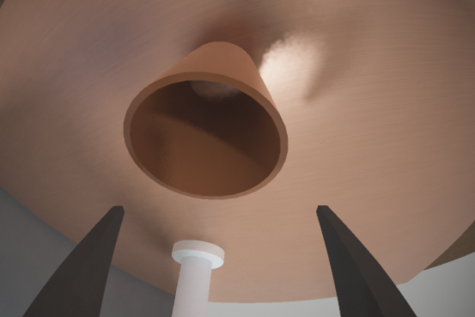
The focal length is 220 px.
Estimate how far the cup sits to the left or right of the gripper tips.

Left: 0.8cm

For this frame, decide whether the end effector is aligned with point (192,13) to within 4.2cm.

Nope

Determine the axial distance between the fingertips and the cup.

5.2cm

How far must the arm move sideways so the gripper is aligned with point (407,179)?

Right: 20.8cm

